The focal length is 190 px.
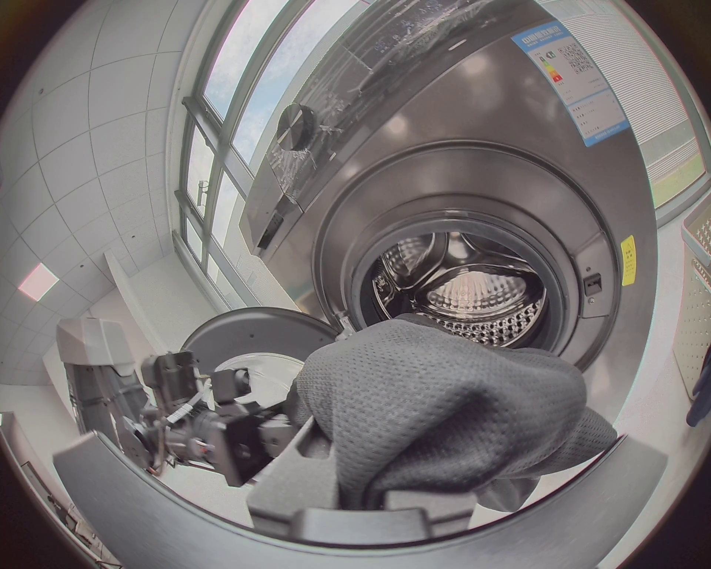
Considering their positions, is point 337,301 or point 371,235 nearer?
point 371,235

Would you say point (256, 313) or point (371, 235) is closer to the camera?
point (371, 235)

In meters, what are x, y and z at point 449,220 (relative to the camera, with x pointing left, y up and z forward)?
(-0.095, 0.064, 0.178)

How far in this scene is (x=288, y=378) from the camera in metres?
0.314

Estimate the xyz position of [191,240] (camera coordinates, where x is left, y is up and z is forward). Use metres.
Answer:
(2.877, 0.753, 2.683)

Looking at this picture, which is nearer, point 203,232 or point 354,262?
point 354,262

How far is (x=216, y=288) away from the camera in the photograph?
3019mm

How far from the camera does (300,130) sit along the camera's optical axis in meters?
0.180

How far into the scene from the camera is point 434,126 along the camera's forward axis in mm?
135

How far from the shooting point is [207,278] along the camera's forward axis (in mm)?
2981

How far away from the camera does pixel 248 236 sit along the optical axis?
373 millimetres

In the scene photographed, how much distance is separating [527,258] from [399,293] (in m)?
0.484

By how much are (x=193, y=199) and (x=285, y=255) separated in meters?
2.937

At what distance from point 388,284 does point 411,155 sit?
48.6 centimetres

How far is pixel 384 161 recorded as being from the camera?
0.178 meters

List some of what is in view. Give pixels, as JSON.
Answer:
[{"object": "cloth", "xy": [445, 400]}]

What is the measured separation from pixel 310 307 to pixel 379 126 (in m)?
0.349

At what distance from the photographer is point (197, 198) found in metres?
1.753
